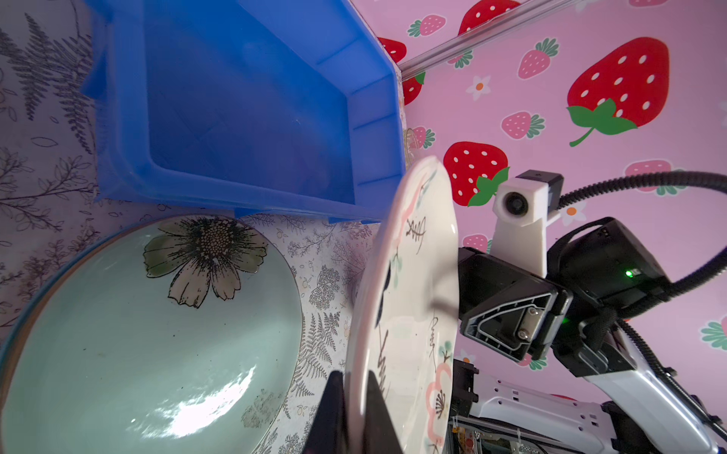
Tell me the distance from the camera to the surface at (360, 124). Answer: 448 mm, roughly.
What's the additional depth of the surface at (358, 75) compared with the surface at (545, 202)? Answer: 212 mm behind.
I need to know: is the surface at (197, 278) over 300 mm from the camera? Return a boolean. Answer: False
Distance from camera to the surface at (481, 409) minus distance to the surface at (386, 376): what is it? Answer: Roughly 305 mm farther from the camera.
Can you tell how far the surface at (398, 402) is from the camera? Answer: 156 mm or so.
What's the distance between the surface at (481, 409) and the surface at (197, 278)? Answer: Roughly 496 mm in a straight line.
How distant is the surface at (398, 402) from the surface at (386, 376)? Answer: Roughly 28 mm.
